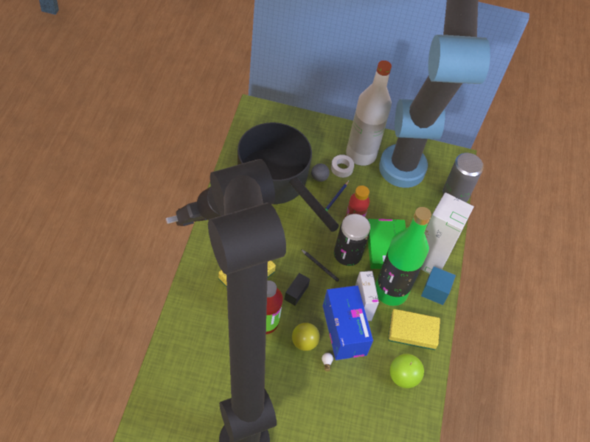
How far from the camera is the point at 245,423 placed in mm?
1317

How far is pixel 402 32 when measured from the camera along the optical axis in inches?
73.58

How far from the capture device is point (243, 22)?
11.188 feet

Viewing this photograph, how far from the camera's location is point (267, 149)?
1896 millimetres

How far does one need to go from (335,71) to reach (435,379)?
0.844 metres

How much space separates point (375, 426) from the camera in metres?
1.540

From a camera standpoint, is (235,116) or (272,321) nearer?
(272,321)

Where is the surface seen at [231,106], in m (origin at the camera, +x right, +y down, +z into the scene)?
(-0.253, -0.460, 3.135)

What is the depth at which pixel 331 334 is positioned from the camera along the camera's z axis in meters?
1.621

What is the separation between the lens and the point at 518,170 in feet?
10.148

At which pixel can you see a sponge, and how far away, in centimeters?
[414, 329], 163.7 centimeters

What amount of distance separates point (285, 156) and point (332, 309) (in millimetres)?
461

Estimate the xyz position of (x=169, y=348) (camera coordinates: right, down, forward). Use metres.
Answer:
(-0.255, 0.260, 1.588)

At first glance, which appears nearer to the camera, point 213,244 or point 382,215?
point 213,244

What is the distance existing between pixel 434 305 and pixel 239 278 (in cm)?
79.2

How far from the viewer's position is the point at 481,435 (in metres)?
2.473

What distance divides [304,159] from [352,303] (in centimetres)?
41.3

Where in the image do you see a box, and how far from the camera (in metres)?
(347, 323), 1.577 metres

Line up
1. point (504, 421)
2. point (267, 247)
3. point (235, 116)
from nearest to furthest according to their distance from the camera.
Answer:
point (267, 247) → point (235, 116) → point (504, 421)
